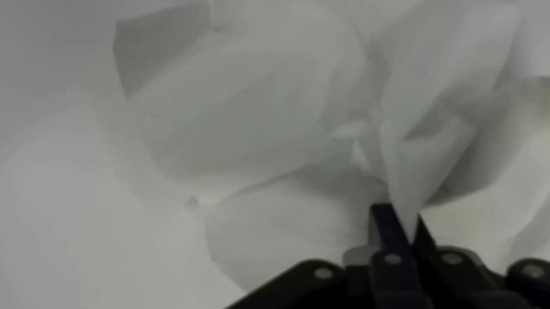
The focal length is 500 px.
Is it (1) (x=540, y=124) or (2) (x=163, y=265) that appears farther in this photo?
(2) (x=163, y=265)

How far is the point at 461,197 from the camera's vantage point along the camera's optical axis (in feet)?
0.490

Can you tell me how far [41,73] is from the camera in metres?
0.185

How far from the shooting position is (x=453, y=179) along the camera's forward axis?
0.151 meters

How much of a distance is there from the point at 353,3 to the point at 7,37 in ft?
0.396

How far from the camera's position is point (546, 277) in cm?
11.3

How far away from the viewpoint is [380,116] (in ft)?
0.496

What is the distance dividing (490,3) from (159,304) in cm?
16.8

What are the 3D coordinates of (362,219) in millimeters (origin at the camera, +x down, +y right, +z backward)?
(21, 29, -162)

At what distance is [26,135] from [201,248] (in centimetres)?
7.8

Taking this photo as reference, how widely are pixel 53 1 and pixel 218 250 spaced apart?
10.2cm

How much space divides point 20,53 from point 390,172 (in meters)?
0.135

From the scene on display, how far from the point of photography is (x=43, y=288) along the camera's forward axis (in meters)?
0.219

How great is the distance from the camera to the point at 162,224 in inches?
7.77

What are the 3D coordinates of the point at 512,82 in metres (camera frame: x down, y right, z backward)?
(-0.022, 0.073, -0.150)

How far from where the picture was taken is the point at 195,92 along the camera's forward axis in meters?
0.164

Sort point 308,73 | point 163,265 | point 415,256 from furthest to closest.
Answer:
point 163,265 → point 308,73 → point 415,256

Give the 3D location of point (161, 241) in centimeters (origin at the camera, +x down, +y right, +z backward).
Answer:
(3.5, -4.5, -20.0)

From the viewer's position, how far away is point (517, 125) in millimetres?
148

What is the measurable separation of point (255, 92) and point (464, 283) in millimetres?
85

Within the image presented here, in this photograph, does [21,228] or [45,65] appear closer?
[45,65]

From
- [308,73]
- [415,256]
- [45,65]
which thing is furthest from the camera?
[45,65]

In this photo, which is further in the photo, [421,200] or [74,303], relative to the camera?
[74,303]
